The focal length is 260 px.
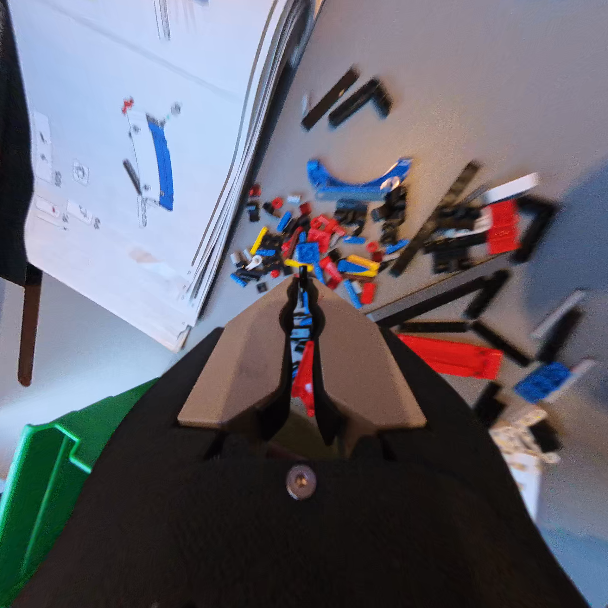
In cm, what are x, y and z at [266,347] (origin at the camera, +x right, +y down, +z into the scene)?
(-1.3, 1.5, 8.7)

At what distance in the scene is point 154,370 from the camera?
25.7 centimetres

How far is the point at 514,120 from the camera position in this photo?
0.164 metres

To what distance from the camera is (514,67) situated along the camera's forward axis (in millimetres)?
160

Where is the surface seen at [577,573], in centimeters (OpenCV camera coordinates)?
(21.9, 21.6, 20.5)

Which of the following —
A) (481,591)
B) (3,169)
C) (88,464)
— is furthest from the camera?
(3,169)

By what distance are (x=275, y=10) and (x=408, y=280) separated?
0.595ft

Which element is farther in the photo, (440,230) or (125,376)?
(125,376)

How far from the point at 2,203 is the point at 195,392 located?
1.171 feet

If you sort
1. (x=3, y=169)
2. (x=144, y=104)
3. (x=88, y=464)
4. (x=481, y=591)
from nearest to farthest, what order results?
(x=481, y=591)
(x=88, y=464)
(x=144, y=104)
(x=3, y=169)

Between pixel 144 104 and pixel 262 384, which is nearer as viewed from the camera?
pixel 262 384

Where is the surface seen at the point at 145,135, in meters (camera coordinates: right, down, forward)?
(-0.120, -0.127, 0.192)

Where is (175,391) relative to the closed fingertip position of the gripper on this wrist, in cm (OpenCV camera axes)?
(-3.6, 4.0, -8.0)

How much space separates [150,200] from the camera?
0.212 m

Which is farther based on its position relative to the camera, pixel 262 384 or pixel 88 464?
pixel 88 464

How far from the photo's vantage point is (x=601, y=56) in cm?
15.1

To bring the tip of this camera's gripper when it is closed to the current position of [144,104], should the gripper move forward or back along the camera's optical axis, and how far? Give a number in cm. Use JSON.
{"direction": "forward", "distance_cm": 3.0}

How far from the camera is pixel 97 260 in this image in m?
0.242

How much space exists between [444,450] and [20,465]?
25.0 centimetres

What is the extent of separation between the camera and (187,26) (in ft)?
0.503

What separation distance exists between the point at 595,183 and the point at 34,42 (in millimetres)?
396

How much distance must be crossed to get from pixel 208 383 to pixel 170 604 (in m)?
0.043

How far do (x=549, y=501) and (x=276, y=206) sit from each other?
0.315 m

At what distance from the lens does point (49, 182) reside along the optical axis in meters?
0.235

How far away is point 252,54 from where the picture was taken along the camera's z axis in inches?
5.91

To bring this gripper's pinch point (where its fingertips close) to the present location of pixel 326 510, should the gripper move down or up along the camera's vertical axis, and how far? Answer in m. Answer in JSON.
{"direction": "down", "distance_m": 0.052}

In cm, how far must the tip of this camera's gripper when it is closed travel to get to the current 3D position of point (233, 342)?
7.4
